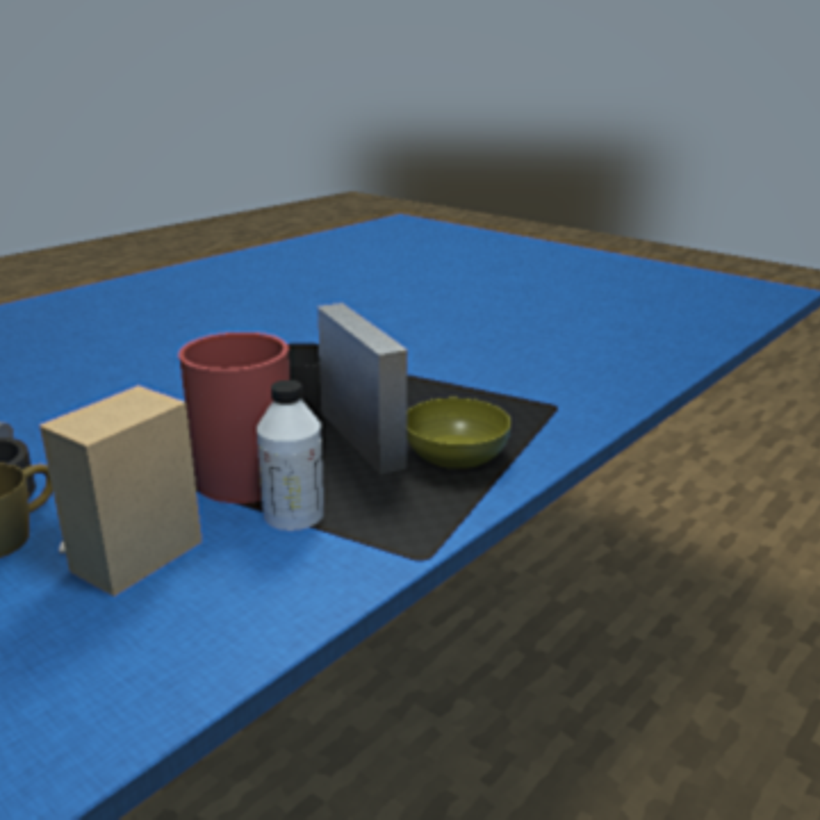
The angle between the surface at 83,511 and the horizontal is 90°.
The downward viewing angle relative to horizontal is 25°.
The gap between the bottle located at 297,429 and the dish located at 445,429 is 0.133 m.
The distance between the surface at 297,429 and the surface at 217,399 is 0.097 m.
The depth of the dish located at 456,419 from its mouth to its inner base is 0.042 m.
